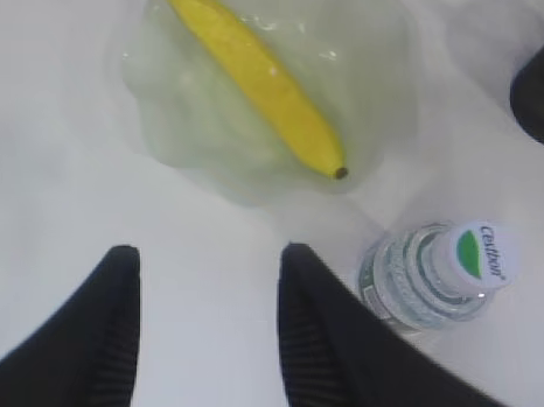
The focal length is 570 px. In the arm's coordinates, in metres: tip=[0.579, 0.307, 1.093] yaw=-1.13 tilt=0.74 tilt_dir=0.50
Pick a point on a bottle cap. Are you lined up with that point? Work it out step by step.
Bottle cap: at (468, 260)
Spot straight below the gripper: (225, 339)
Gap right in the image ≈ 0.109 m
Gap up in the image ≈ 0.028 m
Image right, in the arm's axes = (cos(yaw), sin(yaw)) = (cos(-1.13), sin(-1.13)) = (0.427, -0.904)
Image up, in the arm's axes = (-sin(yaw), cos(yaw)) = (0.904, 0.427)
Move = gap right × image right + gap up × image up = 0.109 × (0.427, -0.904) + 0.028 × (0.904, 0.427) = (0.072, -0.087) m
Goal = tip + move = (0.579, 0.307) + (0.072, -0.087) = (0.651, 0.220) m
Length of the move = √(0.072² + (-0.087)²) = 0.113 m
Lined up (within 0.02 m)? 0.113 ≥ 0.02, so no
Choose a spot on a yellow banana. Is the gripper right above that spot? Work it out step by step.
Yellow banana: at (256, 78)
Spot straight below the gripper: (225, 339)
Gap right in the image ≈ 0.026 m
Gap up in the image ≈ 0.189 m
Image right, in the arm's axes = (cos(yaw), sin(yaw)) = (cos(-1.13), sin(-1.13)) = (0.427, -0.904)
Image up, in the arm's axes = (-sin(yaw), cos(yaw)) = (0.904, 0.427)
Move = gap right × image right + gap up × image up = 0.026 × (0.427, -0.904) + 0.189 × (0.904, 0.427) = (0.182, 0.057) m
Goal = tip + move = (0.579, 0.307) + (0.182, 0.057) = (0.761, 0.364) m
Length of the move = √(0.182² + 0.057²) = 0.191 m
Lined up (within 0.02 m)? 0.191 ≥ 0.02, so no
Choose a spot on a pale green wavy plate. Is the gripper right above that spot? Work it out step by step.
Pale green wavy plate: at (372, 37)
Spot straight below the gripper: (225, 339)
Gap right in the image ≈ 0.118 m
Gap up in the image ≈ 0.223 m
Image right, in the arm's axes = (cos(yaw), sin(yaw)) = (cos(-1.13), sin(-1.13)) = (0.427, -0.904)
Image up, in the arm's axes = (-sin(yaw), cos(yaw)) = (0.904, 0.427)
Move = gap right × image right + gap up × image up = 0.118 × (0.427, -0.904) + 0.223 × (0.904, 0.427) = (0.252, -0.011) m
Goal = tip + move = (0.579, 0.307) + (0.252, -0.011) = (0.831, 0.296) m
Length of the move = √(0.252² + (-0.011)²) = 0.252 m
Lined up (within 0.02 m)? 0.252 ≥ 0.02, so no
